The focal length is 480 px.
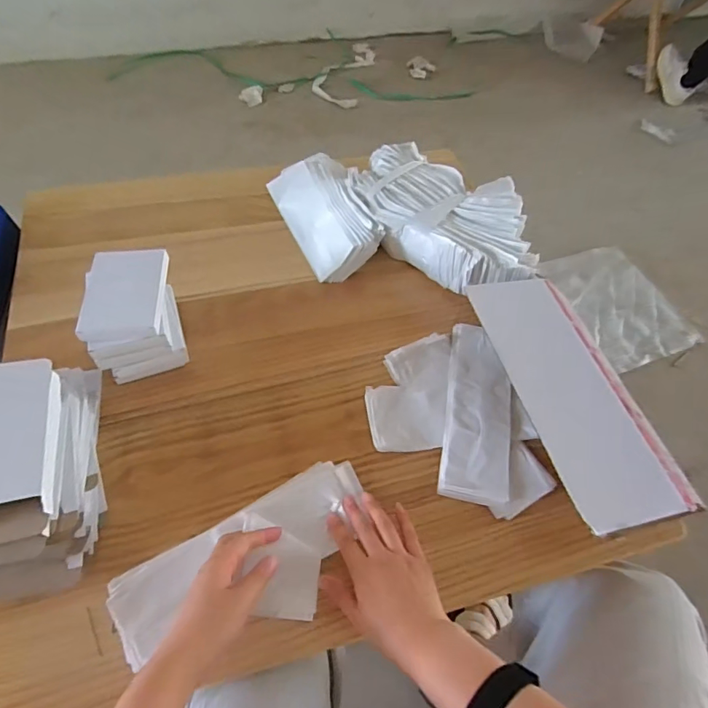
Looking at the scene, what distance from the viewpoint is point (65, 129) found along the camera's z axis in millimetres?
2085

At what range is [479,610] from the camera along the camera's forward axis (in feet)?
2.92

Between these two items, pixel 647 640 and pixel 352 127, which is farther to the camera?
pixel 352 127

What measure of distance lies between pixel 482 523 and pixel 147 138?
2.41 metres

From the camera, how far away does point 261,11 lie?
224.5 cm

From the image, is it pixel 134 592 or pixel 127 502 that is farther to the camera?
pixel 127 502

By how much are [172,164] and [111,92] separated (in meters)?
0.38

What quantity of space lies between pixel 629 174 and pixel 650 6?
2.420ft

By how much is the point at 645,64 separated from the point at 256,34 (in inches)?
71.61

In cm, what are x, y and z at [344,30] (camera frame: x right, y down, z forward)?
(-4.6, -152.0, 225.4)

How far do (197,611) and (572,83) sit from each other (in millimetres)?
2445

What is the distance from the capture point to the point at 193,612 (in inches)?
16.03

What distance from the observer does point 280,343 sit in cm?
67.9

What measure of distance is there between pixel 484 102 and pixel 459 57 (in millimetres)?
220

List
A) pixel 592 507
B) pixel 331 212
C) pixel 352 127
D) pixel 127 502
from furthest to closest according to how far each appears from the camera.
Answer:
pixel 352 127
pixel 331 212
pixel 127 502
pixel 592 507

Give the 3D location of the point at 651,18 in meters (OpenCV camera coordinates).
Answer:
(1.348, -1.520, 2.175)

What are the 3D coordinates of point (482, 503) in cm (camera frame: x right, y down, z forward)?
(15.1, 17.6, 56.5)

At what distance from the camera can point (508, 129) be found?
2188 millimetres

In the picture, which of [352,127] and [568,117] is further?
[568,117]

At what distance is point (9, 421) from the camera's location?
0.46 metres

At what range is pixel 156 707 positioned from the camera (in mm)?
355

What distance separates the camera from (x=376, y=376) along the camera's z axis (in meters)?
0.66

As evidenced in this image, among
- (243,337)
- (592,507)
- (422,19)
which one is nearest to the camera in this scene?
(592,507)
